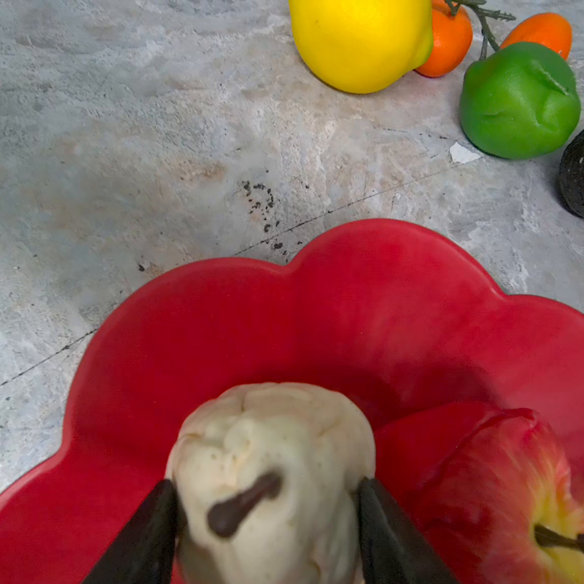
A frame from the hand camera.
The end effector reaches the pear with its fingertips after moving 2 mm to the right, 27 mm up and 6 mm back.
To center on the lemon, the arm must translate right.
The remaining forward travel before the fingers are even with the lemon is 162 mm.
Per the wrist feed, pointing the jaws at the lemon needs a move up.
